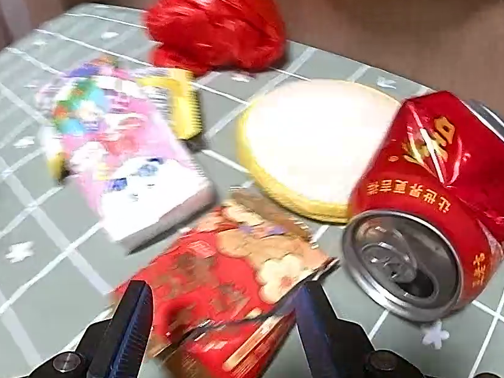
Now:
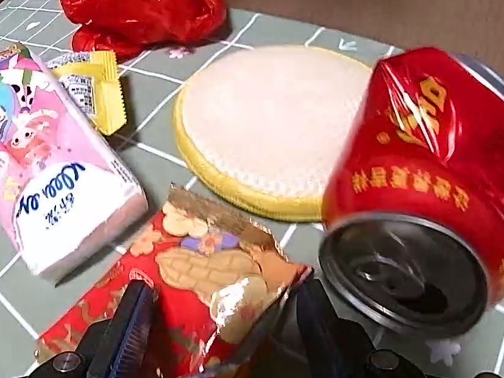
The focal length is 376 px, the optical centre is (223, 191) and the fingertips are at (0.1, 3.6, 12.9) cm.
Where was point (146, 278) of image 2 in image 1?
[208, 251]
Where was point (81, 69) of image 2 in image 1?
[162, 82]
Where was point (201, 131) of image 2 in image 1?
[259, 144]
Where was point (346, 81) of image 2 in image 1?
[380, 114]
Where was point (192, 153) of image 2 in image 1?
[249, 162]
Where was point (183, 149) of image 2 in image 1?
[242, 157]
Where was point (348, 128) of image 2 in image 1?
[373, 150]
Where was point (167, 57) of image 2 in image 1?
[232, 79]
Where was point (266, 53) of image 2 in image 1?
[317, 85]
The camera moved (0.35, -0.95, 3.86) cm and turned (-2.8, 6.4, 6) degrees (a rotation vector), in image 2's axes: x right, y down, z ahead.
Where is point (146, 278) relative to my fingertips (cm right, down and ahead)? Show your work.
Match in image 1: (208, 251)
Lens distortion: small
Corrected for the turn = (208, 251) rotated by (2.8, -6.4, -6) degrees = (171, 236)
Parallax in y = 236 - 278 = -42 px
Pixels from centre = 236 - 191 = 45 px
Depth = (focal length * move down - pixels from centre * move ahead) / parallax = (376 * (-0.95) - 45 * 3.86) / (-42) = (-357.2 - 173.7) / (-42) = -530.9 / (-42) = 12.6 cm
Right of the camera = (x - centre x) * depth / focal length = (146 - 223) * 12.6 / 376 = -2.6 cm
Down from the camera = (y - centre y) * depth / focal length = (278 - 191) * 12.6 / 376 = 2.9 cm
From the fingertips = (right, down, depth) - fingertips = (-2.6, 2.9, 12.6) - (0.1, 3.6, 12.9) = (-2.7, -0.7, -0.3) cm
Between the fingers? maybe
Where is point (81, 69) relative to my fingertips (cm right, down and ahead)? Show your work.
Match in image 1: (162, 82)
Lens distortion: too large to triangulate
Estimated depth: about 18.4 cm
Right of the camera: about -7.6 cm
Down from the camera: about -6.6 cm
From the fingertips = (right, down, depth) - fingertips = (-7.6, -6.6, 18.4) - (0.1, 3.6, 12.9) = (-7.7, -10.2, 5.5) cm
Between the fingers? no
